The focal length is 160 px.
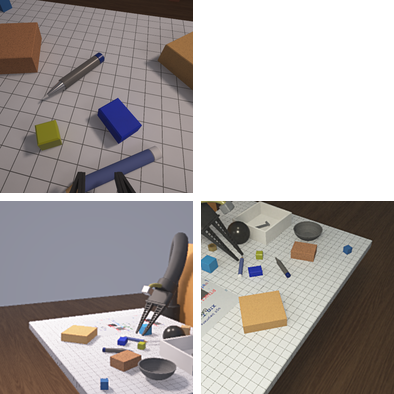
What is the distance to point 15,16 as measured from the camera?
286mm

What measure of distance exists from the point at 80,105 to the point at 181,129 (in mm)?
118

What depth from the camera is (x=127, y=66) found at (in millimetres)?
232

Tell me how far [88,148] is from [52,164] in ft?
0.13

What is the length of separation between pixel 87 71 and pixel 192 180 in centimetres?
16.2

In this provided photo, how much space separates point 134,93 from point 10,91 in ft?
0.52

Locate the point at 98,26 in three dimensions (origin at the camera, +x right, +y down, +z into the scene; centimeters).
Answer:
(0.3, -12.4, 28.1)

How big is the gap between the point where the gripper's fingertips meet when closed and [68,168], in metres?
0.04

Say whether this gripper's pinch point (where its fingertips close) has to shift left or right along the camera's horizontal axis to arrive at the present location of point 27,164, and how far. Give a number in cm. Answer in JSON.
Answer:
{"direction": "left", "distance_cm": 7.1}

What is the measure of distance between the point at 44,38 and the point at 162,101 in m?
0.20

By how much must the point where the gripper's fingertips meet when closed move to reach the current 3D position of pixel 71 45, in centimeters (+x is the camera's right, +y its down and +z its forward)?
(-4.3, -14.5, 12.3)

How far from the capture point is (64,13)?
298mm

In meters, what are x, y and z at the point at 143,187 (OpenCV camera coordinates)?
(0.043, 0.084, 0.150)

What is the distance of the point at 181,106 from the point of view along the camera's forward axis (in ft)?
0.66

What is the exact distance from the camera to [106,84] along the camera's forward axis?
0.21 m

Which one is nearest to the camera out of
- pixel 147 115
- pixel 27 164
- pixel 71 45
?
pixel 27 164

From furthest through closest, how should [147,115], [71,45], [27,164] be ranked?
[71,45] → [147,115] → [27,164]

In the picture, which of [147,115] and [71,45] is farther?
[71,45]

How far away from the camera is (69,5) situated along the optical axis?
0.31 m

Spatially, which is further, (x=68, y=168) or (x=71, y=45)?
(x=71, y=45)

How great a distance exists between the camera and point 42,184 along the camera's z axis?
145 millimetres

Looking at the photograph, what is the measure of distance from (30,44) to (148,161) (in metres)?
0.20

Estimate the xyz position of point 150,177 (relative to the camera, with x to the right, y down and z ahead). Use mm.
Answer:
(51, 77, 155)

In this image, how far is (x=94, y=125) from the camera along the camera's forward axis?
0.18 metres

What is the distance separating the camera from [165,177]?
156mm
